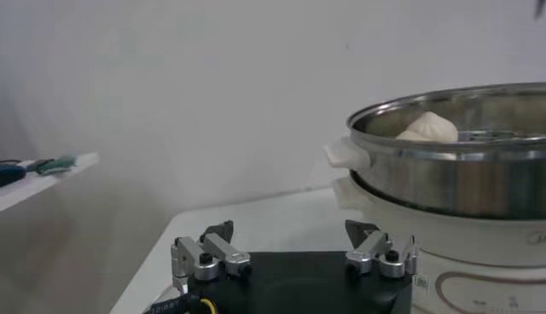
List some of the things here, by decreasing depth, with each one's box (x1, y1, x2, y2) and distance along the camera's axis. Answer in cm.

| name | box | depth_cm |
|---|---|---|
| dark blue object | [0, 164, 26, 187] | 44.5 |
| white steamed bun | [406, 112, 458, 142] | 41.1 |
| white steamed bun | [396, 130, 431, 141] | 37.1 |

